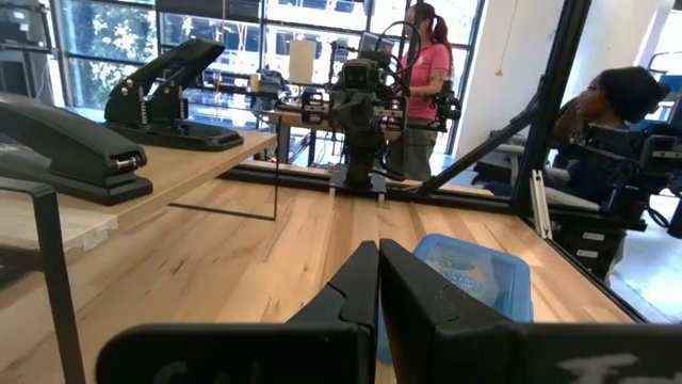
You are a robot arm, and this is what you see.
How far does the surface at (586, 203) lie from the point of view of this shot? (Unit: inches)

31.4 in

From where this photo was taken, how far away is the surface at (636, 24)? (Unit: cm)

310.0 cm

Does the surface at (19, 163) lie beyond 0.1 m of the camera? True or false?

True

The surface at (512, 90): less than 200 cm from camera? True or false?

False

